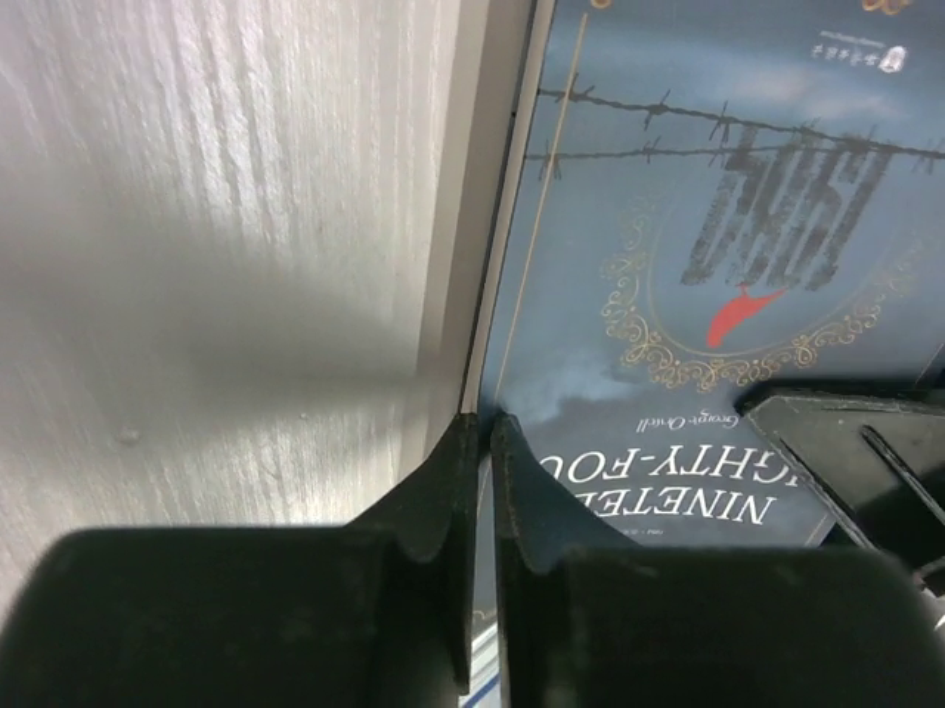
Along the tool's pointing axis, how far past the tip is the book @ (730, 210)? About 3.4 centimetres
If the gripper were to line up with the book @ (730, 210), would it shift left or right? Right
